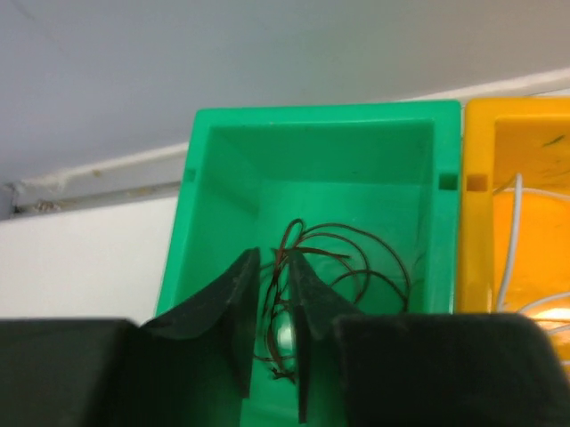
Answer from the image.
What distance is the surface at (400, 169) from the camera at? (Unit: millimetres) Answer: 180 mm
Which is nearer to the camera, would you say: the surface at (247, 286) or the surface at (231, 315)? Answer: the surface at (231, 315)
Where along the depth axis is the surface at (137, 42), counting from the camera? (Unit: millimetres) Answer: 175 mm
